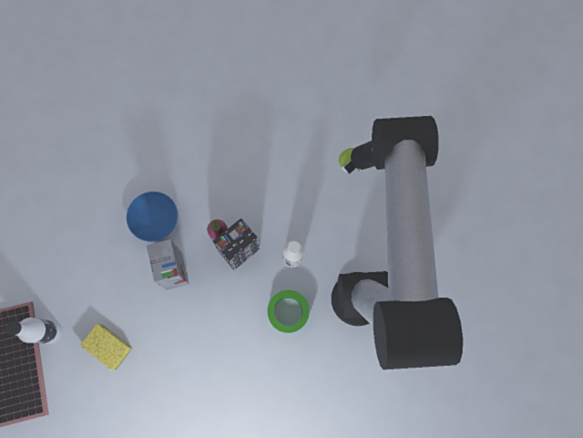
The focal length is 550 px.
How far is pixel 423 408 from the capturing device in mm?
1444

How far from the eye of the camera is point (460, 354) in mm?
866

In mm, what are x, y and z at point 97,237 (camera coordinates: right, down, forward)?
(-545, 53, 1527)

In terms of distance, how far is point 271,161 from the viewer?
159.6cm

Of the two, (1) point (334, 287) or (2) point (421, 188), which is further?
(1) point (334, 287)

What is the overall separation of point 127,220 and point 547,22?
1408 millimetres

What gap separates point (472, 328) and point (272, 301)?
21.45 inches

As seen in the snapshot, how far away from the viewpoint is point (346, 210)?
5.141 feet

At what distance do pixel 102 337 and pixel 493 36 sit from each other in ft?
4.75

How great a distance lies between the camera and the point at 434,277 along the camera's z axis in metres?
0.95

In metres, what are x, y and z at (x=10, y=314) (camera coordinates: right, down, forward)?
(-0.757, 0.256, 1.453)

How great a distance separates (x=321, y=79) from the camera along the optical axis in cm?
166.3

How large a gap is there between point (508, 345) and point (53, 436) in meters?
1.22

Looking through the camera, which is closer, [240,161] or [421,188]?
[421,188]

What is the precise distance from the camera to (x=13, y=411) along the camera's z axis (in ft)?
4.58

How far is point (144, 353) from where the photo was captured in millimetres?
1455

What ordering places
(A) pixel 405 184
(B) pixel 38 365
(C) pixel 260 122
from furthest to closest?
1. (C) pixel 260 122
2. (B) pixel 38 365
3. (A) pixel 405 184
